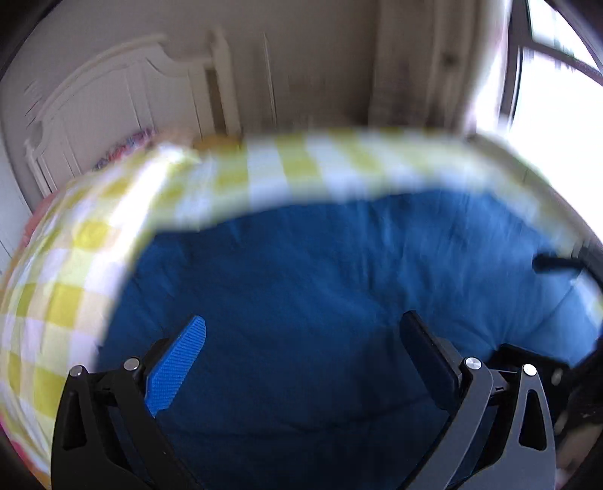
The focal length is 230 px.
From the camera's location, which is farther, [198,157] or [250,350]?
[198,157]

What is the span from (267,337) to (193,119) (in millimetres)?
1113

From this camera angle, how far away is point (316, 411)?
0.141 meters

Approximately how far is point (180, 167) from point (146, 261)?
0.263 m

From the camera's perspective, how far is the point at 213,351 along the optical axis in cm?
17.3

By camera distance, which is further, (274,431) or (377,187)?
(377,187)

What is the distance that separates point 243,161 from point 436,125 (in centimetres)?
68.1

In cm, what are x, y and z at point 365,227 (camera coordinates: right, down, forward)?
(7.4, -2.7, 26.9)

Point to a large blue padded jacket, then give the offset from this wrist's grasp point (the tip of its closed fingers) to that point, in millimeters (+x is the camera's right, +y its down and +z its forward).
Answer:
(320,287), offset (18, 1, 90)

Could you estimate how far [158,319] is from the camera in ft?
0.634

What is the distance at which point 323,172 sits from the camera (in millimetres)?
364

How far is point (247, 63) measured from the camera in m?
0.783

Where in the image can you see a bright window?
[547,83]

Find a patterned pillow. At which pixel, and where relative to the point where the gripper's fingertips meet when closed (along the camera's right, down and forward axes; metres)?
(124, 147), offset (-0.700, -0.437, 0.520)

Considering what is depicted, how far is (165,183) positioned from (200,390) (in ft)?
1.203

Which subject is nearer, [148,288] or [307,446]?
[307,446]

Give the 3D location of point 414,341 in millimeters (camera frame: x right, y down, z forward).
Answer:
(55, 45, 99)

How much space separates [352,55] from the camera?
822 millimetres

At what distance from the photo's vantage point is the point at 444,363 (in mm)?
70

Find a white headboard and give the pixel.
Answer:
[124,106]

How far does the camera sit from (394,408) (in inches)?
5.28
